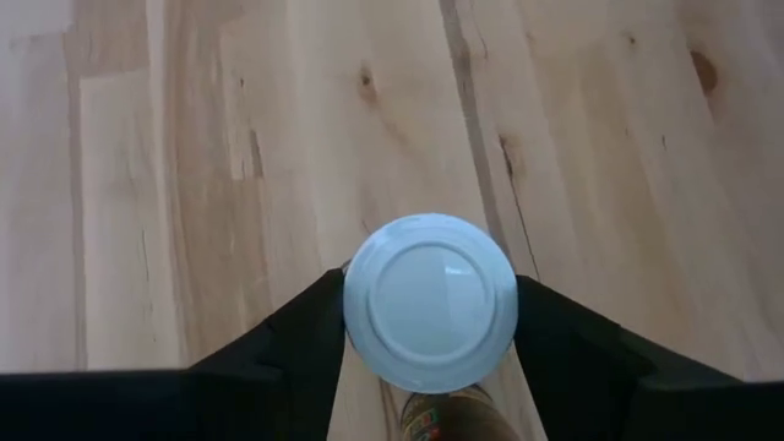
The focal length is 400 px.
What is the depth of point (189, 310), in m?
0.21
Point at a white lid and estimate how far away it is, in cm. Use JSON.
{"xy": [431, 286], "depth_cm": 10.0}
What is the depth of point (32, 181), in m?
0.23
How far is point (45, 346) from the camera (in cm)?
21.3
